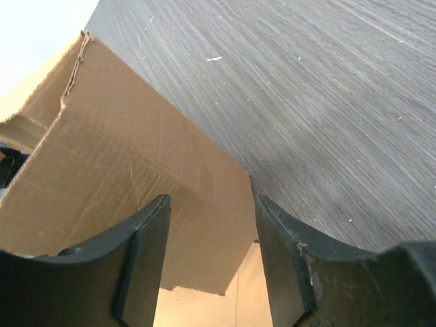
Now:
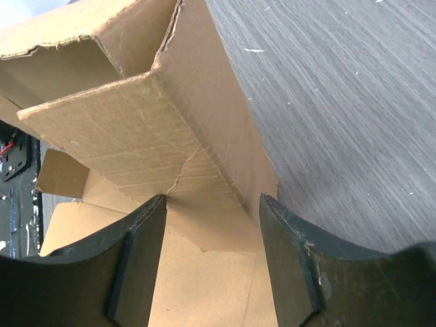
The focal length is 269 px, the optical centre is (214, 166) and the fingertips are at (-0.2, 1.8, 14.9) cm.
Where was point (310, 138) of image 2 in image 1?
[269, 128]
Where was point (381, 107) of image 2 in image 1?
[323, 86]
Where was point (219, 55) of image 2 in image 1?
[135, 84]
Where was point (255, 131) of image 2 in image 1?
[200, 133]
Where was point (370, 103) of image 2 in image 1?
[313, 84]
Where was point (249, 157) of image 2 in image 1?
[196, 155]
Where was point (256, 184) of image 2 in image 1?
[213, 178]
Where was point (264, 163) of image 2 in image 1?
[222, 158]
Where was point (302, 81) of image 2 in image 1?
[256, 77]
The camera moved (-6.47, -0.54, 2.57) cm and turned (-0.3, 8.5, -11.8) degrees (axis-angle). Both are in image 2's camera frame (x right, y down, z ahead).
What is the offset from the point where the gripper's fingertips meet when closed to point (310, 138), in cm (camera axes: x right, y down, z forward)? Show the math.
In image 1: (269, 128)
Lens distortion: small
Without the rotation = (269, 128) rotated by (0.3, -8.5, 11.8) degrees = (235, 135)
Parallax in x = 235 - 310 = -75 px
Pixels from centre = 235 - 214 = 21 px
Depth = (focal length * move right - pixels from centre * move ahead) / parallax = (269 * (-6.47) - 21 * 2.57) / (-75) = (-1740.43 - 53.97) / (-75) = -1794.4 / (-75) = 23.9 cm
Right of the camera = (x - centre x) * depth / focal length = (310 - 214) * 23.9 / 269 = 8.5 cm
Down from the camera = (y - centre y) * depth / focal length = (138 - 166) * 23.9 / 269 = -2.5 cm
Offset = (right, down, depth) - fingertips = (8.5, -2.5, 23.9) - (-0.2, 1.8, 14.9) = (8.7, -4.3, 9.0) cm
If I closed now, would that point be between the fingertips? no
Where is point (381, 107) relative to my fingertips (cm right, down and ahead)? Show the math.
In image 1: (323, 86)
Lens distortion: small
Without the rotation = (323, 86) rotated by (0.3, -8.5, 11.8) degrees = (292, 107)
Parallax in x = 292 - 381 = -89 px
Pixels from centre = 292 - 214 = 78 px
Depth = (focal length * move right - pixels from centre * move ahead) / parallax = (269 * (-6.47) - 78 * 2.57) / (-89) = (-1740.43 - 200.46) / (-89) = -1940.89 / (-89) = 21.8 cm
Right of the camera ~ 13.7 cm
Down from the camera ~ -4.8 cm
Offset = (right, down, depth) - fingertips = (13.7, -4.8, 21.8) - (-0.2, 1.8, 14.9) = (13.9, -6.6, 6.9) cm
If I closed now, would that point be between the fingertips? no
